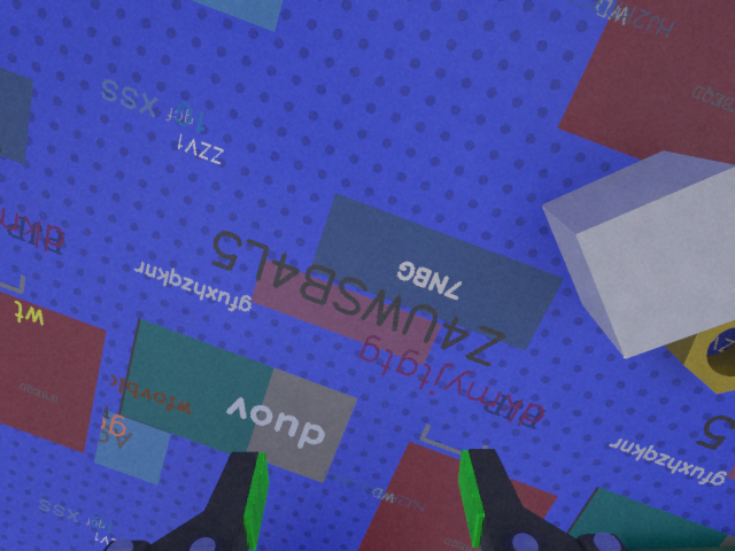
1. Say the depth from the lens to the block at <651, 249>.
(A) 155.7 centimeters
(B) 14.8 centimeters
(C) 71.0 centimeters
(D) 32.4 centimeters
B
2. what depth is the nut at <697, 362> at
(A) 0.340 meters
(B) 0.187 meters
B
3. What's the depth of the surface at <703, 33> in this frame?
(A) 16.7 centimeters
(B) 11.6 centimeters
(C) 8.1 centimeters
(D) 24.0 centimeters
A
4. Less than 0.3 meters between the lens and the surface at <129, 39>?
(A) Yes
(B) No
A
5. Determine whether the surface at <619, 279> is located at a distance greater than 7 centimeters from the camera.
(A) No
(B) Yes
B
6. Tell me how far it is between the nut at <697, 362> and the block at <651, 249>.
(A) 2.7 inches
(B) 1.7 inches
A
